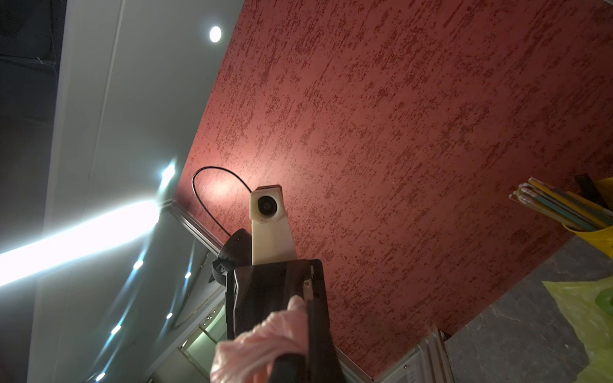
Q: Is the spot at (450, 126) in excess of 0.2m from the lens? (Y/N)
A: Y
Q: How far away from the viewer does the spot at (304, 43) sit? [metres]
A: 0.595m
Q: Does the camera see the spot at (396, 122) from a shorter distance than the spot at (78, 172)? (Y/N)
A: Y
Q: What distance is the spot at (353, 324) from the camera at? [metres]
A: 0.745m
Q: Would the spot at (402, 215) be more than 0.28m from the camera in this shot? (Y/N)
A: Y
